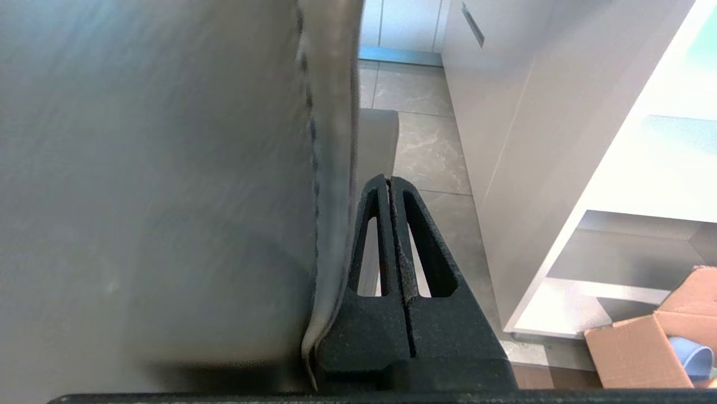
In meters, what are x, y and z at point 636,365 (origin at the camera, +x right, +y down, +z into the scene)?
(0.510, 0.300, 0.659)

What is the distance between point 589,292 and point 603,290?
3.6 cm

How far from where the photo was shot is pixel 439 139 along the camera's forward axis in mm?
1462

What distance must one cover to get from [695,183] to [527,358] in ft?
1.566

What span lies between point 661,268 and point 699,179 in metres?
0.396

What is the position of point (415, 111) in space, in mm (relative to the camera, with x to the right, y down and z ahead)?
(246, -404, 1596)

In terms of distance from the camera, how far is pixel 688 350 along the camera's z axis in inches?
26.27

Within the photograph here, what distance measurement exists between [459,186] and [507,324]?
556 mm

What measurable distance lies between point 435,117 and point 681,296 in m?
1.087

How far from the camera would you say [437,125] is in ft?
5.011

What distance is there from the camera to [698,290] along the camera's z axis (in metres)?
0.650

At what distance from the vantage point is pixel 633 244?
903 millimetres

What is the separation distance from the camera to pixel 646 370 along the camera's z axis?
0.645 metres

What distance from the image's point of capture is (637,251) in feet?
2.930

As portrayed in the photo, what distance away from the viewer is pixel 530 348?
2.706ft

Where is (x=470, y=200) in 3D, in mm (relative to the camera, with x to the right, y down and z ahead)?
(372, -10, 1218)

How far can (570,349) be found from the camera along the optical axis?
32.10 inches
